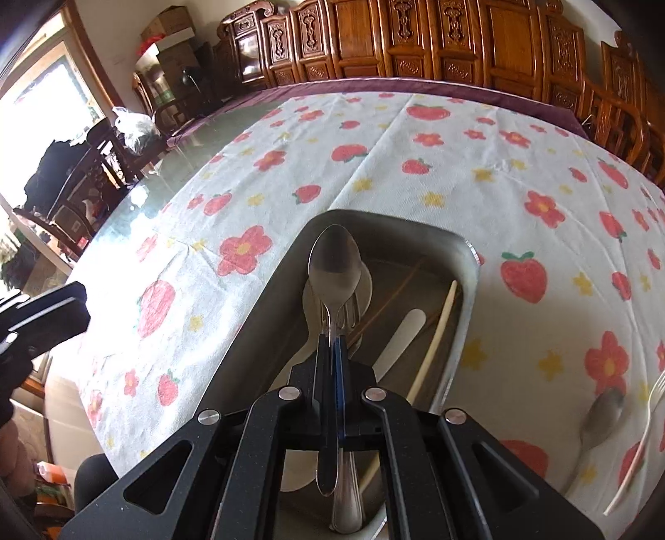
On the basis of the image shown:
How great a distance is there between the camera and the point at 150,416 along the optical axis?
183 millimetres

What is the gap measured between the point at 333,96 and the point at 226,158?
29.4 centimetres

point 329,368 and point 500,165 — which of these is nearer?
point 329,368

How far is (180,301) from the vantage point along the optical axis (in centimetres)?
25.0

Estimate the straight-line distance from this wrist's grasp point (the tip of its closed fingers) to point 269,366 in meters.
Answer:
0.076

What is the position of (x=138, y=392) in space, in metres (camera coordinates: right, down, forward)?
(-0.209, 0.122, 0.200)

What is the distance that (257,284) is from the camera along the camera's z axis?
235mm

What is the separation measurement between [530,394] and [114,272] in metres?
0.574

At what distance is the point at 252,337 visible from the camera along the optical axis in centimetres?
15.8

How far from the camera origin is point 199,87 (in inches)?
43.98

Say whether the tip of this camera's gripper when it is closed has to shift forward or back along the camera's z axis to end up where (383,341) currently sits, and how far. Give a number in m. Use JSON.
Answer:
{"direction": "forward", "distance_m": 0.049}

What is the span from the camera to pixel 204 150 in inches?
19.58

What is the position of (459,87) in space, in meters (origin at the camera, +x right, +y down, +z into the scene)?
(0.493, -0.739, 0.681)

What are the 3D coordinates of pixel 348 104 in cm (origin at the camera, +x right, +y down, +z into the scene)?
(3.7, -36.7, 44.1)

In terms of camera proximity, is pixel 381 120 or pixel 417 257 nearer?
pixel 417 257

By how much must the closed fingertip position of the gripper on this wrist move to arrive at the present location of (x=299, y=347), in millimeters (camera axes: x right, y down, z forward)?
(-26, 15, 64)

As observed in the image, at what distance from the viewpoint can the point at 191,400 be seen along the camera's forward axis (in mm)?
185

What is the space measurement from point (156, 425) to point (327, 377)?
21.5 cm

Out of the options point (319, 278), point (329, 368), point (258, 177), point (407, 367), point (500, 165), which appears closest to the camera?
point (329, 368)

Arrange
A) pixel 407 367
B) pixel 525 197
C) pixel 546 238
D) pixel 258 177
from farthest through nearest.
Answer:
pixel 258 177 → pixel 525 197 → pixel 546 238 → pixel 407 367

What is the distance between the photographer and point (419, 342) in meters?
0.172

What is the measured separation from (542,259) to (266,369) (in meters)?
0.259

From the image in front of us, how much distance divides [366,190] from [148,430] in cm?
34.8

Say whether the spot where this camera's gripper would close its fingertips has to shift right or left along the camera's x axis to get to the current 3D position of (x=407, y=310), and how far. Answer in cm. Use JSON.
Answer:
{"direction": "right", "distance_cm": 5.6}

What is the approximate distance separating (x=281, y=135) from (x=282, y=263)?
1.192 ft

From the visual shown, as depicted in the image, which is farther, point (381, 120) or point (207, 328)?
point (381, 120)

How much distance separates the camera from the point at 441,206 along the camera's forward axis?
0.771ft
